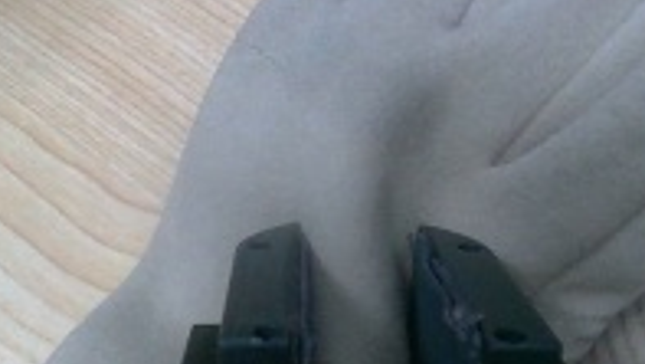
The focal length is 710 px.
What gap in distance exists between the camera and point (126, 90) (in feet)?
0.543

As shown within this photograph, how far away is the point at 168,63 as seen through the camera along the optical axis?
0.168 meters

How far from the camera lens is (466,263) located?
0.279 feet

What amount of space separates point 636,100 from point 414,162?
0.029 meters

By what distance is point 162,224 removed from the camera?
137 mm

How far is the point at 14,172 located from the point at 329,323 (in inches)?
3.84

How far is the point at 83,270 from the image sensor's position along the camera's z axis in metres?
0.142

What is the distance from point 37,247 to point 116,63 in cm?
4.9

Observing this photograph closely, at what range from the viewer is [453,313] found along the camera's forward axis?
77 millimetres

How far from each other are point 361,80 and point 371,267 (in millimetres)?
27

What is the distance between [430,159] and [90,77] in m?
0.101

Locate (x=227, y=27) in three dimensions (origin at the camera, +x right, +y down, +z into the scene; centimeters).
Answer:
(-2.3, -3.6, 17.1)

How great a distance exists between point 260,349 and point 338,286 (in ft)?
0.081

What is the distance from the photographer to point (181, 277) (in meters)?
0.118

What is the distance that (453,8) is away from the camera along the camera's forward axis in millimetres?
110

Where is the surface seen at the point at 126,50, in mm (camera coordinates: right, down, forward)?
(-47, -31, 172)

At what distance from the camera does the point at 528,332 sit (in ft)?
0.236

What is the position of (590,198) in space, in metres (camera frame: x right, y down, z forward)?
(0.034, 0.002, 0.093)
